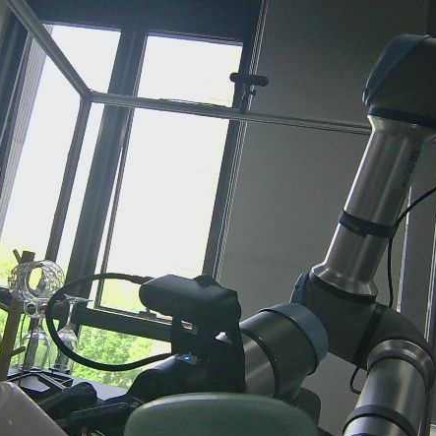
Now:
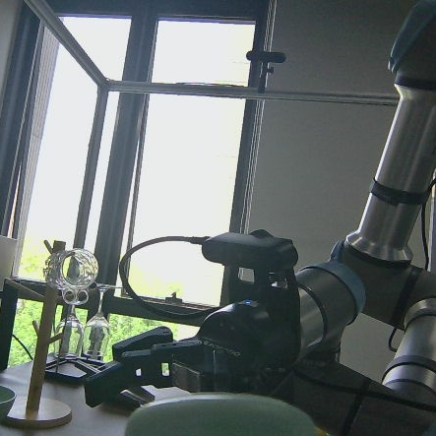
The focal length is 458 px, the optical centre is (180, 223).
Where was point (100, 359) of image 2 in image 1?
[68, 373]
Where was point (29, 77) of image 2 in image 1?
[14, 82]
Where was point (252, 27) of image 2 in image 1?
[239, 48]
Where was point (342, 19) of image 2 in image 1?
[326, 47]
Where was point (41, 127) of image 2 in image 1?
[24, 133]
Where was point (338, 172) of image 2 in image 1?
[315, 196]
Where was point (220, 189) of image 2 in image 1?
[200, 205]
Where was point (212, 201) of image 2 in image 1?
[191, 217]
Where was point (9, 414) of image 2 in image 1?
out of view
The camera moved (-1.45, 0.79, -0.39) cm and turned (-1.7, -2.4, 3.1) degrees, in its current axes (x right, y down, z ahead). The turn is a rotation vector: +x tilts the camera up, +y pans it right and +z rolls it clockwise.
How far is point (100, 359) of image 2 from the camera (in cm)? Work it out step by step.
Same point in image 1: (68, 373)
Lens distortion: small
Corrected for the turn = (68, 373) rotated by (1.7, 2.4, -3.1) degrees = (97, 362)
Disparity in x = 97 - 100 = -3 px, too small to triangulate
Depth: about 141.5 cm
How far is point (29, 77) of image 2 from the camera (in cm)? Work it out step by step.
Same point in image 1: (14, 82)
Lens distortion: small
Corrected for the turn = (14, 82) rotated by (1.7, 2.4, -3.1) degrees = (26, 78)
Disparity in x = 26 - 29 = -3 px, too small to triangulate
Depth: about 328.8 cm
